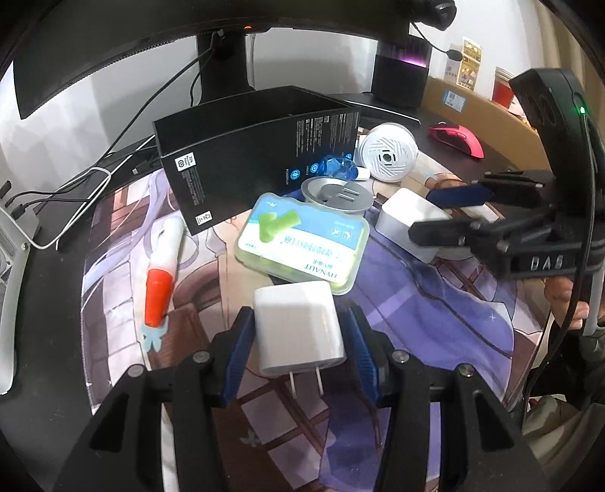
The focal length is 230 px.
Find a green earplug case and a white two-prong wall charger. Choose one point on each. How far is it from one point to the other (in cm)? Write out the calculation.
Green earplug case: pixel (301, 242), depth: about 14.2 cm
White two-prong wall charger: pixel (298, 327), depth: about 10.4 cm
Gap in the image plane: about 4.1 cm
Depth gap = 14.2 - 10.4 = 3.8 cm
Distance = sqrt(gap in the image plane^2 + depth gap^2) = sqrt(4.1^2 + 3.8^2) = 5.6 cm
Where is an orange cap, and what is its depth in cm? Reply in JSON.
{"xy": [158, 296], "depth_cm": 12.5}
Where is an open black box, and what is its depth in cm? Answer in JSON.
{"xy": [261, 148], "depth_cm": 15.8}
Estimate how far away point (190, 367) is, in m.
0.067
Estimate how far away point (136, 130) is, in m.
0.419
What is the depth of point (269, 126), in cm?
14.9
